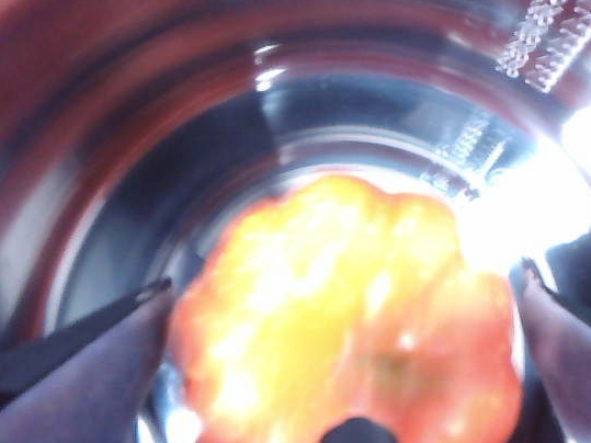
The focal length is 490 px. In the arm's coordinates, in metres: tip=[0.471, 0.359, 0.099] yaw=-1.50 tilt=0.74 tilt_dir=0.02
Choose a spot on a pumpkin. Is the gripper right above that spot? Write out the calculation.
Pumpkin: at (347, 317)
Going straight down, the gripper lands at: (349, 290)
Error right in the picture ≈ -0.003 m
Error up in the picture ≈ -0.011 m
Picture right, in the arm's axes = (cos(yaw), sin(yaw)) = (cos(-1.50), sin(-1.50)) = (0.071, -0.997)
Picture up, in the arm's axes = (-sin(yaw), cos(yaw)) = (0.997, 0.071)
Move = error right × picture right + error up × picture up = -0.003 × (0.071, -0.997) + (-0.011) × (0.997, 0.071) = (-0.011, 0.002) m
New position = tip + move = (0.471, 0.359) + (-0.011, 0.002) = (0.460, 0.361) m
Length of the move = √((-0.011)² + 0.002²) = 0.011 m
Lined up (within 0.02 m)? 0.011 < 0.02, so yes
